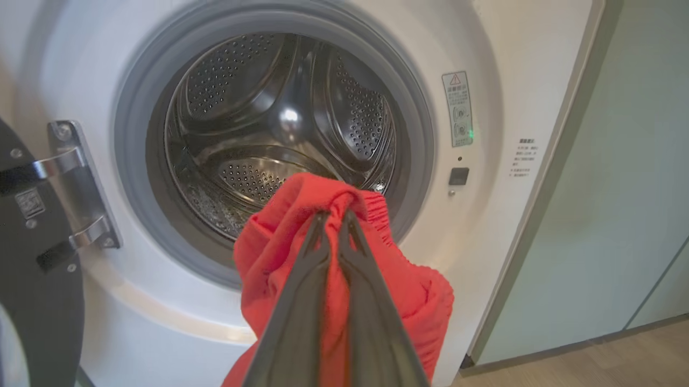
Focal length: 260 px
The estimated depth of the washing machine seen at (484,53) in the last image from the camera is 24.8 centimetres.
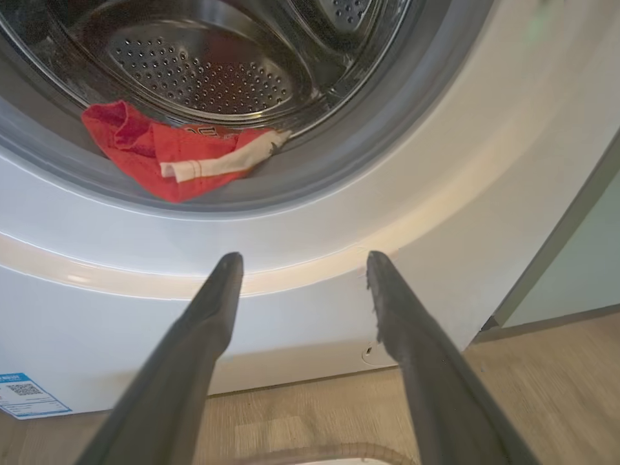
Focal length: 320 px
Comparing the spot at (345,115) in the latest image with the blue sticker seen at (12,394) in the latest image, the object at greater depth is the blue sticker seen at (12,394) in the latest image.
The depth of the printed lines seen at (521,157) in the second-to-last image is 29.8 centimetres.
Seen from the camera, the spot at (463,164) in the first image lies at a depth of 31.1 centimetres.
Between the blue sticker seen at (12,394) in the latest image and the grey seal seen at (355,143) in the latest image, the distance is 46.1 centimetres.
